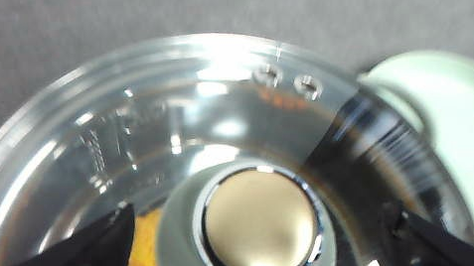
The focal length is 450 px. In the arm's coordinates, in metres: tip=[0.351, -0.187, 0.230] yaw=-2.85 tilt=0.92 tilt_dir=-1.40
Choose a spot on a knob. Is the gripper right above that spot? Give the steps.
Knob: pixel (260, 229)
Going straight down, the gripper lands at: (246, 242)
Error right in the image ≈ 0.005 m
Error up in the image ≈ 0.004 m
Image right, in the arm's axes = (cos(yaw), sin(yaw)) = (cos(-2.85), sin(-2.85)) = (-0.958, -0.287)
Image up, in the arm's axes = (-sin(yaw), cos(yaw)) = (0.287, -0.958)
Move = error right × image right + error up × image up = 0.005 × (-0.958, -0.287) + 0.004 × (0.287, -0.958) = (-0.004, -0.005) m
New position = tip + move = (0.351, -0.187) + (-0.004, -0.005) = (0.347, -0.192) m
Length of the move = √((-0.004)² + (-0.005)²) = 0.006 m
Lined up (within 0.02 m)? 0.006 < 0.02, so yes
